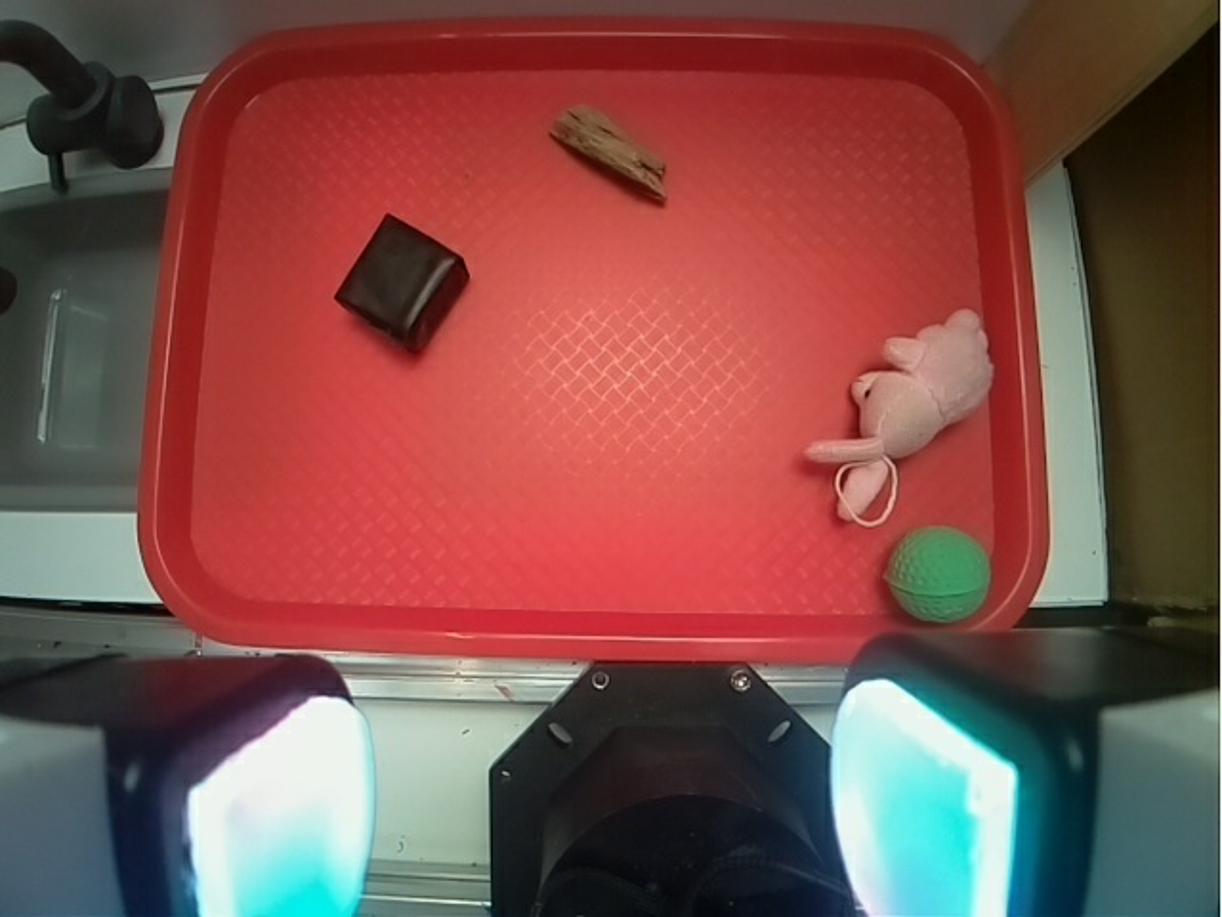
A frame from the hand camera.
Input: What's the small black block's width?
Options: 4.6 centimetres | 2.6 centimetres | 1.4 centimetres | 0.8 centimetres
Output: 4.6 centimetres
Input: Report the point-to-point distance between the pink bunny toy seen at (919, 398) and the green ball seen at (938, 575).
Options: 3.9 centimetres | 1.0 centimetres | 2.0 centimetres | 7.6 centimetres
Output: 7.6 centimetres
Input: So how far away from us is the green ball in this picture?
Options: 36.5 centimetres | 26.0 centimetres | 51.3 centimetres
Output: 26.0 centimetres
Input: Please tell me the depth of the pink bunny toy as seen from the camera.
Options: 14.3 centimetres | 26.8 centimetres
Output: 26.8 centimetres
